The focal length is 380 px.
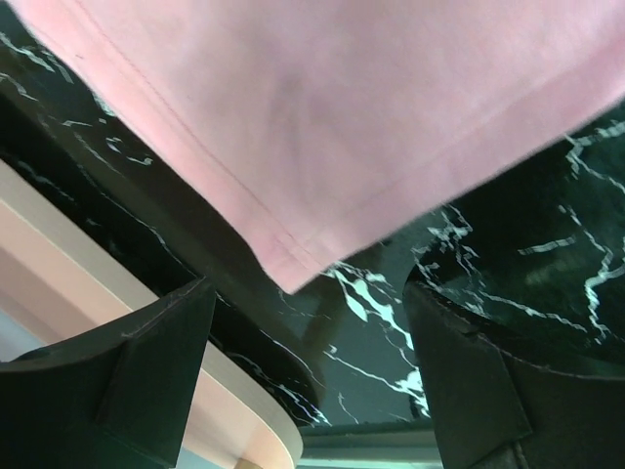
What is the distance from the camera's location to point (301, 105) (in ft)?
0.397

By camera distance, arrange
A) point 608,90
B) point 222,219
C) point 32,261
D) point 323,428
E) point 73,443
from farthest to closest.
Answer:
point 323,428 → point 32,261 → point 222,219 → point 608,90 → point 73,443

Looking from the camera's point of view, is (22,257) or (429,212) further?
(22,257)

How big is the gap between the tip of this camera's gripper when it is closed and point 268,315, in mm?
64

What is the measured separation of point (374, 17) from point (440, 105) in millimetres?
29

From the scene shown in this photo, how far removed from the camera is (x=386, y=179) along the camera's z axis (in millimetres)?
126

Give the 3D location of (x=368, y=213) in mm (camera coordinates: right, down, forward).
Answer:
(20, -9, 137)

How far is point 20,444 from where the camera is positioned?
55 millimetres

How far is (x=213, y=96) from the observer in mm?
132

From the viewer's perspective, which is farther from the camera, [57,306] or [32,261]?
[57,306]

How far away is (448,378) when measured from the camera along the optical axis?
101 mm

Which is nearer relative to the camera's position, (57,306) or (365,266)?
(365,266)

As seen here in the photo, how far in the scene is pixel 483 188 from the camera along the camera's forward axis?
114mm

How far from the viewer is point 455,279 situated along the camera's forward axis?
5.48 inches

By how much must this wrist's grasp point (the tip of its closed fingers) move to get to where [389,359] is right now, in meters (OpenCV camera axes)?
(0.039, 0.040, 0.036)

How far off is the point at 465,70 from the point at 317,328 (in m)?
0.137

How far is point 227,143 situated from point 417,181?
71mm

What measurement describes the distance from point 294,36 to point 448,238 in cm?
8.1

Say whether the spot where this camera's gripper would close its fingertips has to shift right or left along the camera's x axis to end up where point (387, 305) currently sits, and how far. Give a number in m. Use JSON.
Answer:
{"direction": "right", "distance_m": 0.033}

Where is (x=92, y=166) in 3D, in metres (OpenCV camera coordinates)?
(-0.109, -0.035, 0.186)

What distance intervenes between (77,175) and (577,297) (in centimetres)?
22.8

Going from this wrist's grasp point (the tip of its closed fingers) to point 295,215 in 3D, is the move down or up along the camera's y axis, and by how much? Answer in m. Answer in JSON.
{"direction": "up", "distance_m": 0.028}

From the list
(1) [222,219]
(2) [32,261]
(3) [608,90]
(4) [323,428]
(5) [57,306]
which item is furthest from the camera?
(4) [323,428]

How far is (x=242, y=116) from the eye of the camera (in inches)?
5.22

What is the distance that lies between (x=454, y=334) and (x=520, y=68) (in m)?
0.068

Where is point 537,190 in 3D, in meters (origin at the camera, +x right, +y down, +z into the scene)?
(0.064, -0.014, 0.108)

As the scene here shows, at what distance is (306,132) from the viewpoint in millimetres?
126
